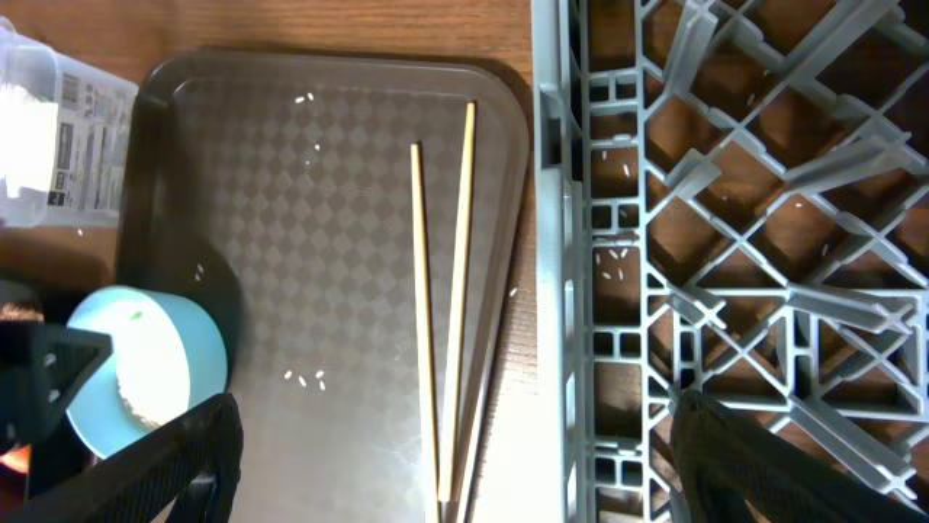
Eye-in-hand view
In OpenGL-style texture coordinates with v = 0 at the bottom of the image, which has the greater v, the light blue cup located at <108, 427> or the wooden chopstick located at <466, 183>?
the wooden chopstick
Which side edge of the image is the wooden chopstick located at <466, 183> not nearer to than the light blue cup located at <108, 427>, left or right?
left
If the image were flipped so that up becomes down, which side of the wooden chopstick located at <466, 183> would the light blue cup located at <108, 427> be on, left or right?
left
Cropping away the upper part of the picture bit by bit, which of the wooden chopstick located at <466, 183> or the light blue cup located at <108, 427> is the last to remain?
the light blue cup
